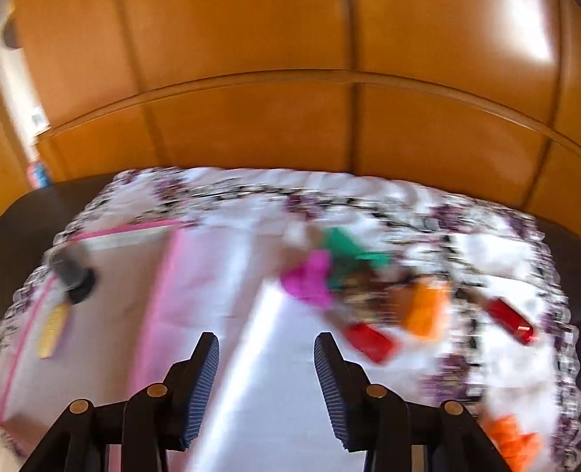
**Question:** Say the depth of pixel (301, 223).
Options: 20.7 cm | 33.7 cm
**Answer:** 33.7 cm

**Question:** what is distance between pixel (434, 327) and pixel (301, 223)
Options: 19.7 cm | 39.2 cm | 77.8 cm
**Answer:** 19.7 cm

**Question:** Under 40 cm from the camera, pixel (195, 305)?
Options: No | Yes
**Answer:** Yes

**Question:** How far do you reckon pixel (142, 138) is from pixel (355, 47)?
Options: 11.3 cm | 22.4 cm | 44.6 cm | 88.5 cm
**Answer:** 44.6 cm

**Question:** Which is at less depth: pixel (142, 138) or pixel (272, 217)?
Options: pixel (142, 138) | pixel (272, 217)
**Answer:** pixel (272, 217)

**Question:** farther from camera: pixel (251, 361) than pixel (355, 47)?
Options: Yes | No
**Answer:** No

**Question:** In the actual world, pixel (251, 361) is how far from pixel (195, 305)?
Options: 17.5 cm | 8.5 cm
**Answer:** 8.5 cm

